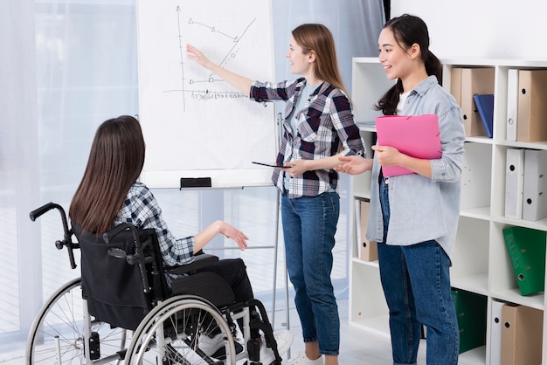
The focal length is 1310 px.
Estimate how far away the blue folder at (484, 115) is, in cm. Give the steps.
Edges: (488, 94), (488, 137)
Physical size: about 17.8 cm
Apparent size = 137 - 94 = 43 px
Distance from the camera = focal length * physical size / apparent size = 1310 * 17.8 / 43 = 542.3 cm
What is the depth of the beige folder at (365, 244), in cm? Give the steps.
Edges: (368, 201), (367, 261)
Physical size: about 28.7 cm
Apparent size = sqrt((368 - 367)^2 + (261 - 201)^2) = 60 px
Distance from the camera = focal length * physical size / apparent size = 1310 * 28.7 / 60 = 626.6 cm
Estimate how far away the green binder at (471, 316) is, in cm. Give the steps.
Edges: (453, 288), (462, 353)
Physical size: about 29.1 cm
Apparent size = sqrt((462 - 453)^2 + (353 - 288)^2) = 66 px
Distance from the camera = focal length * physical size / apparent size = 1310 * 29.1 / 66 = 577.6 cm
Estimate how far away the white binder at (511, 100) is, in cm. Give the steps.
Edges: (513, 68), (511, 140)
Physical size: about 28.1 cm
Apparent size = sqrt((513 - 511)^2 + (140 - 68)^2) = 72 px
Distance from the camera = focal length * physical size / apparent size = 1310 * 28.1 / 72 = 511.3 cm
